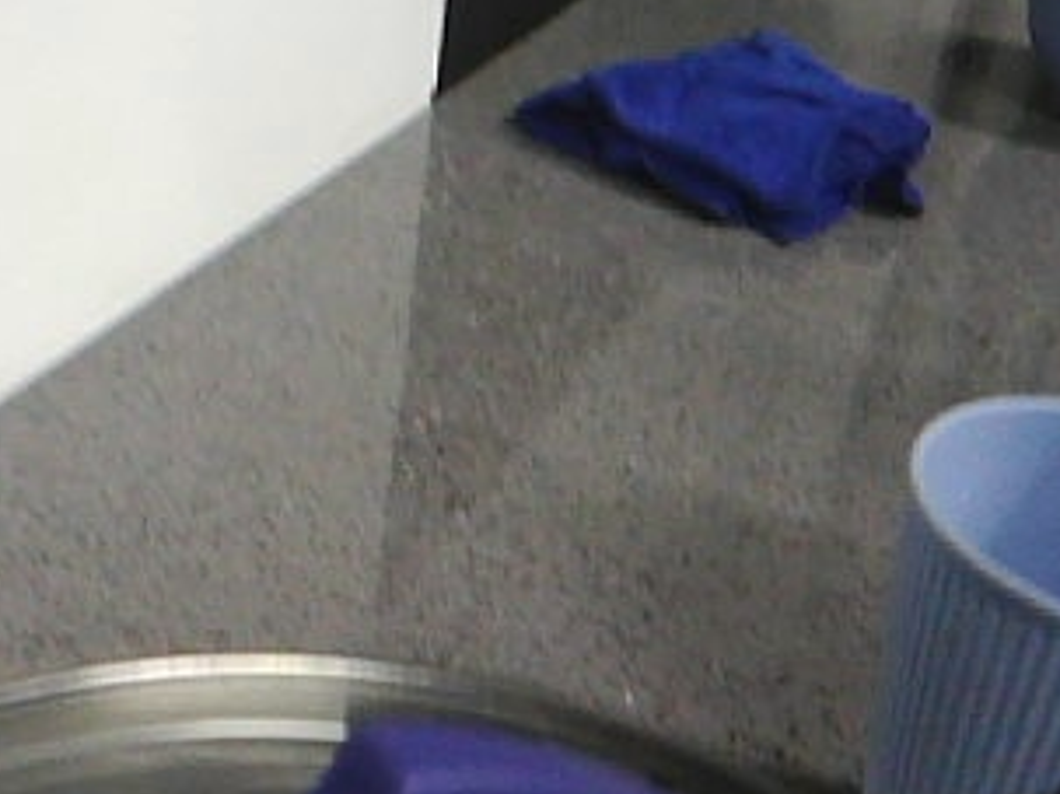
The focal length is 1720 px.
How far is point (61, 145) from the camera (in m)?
0.507
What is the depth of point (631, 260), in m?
0.655
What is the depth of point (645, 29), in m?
0.882
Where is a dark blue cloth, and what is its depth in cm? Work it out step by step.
Position in the image: (750, 131)
Edge pixels: (617, 67), (917, 202)
Size in pixels = √((917 - 617)² + (202 - 67)²) = 329 px
Real size ≈ 13.6 cm
Distance = focal length × real size / size in pixels = 1720 × 13.6 / 329 = 71.1 cm
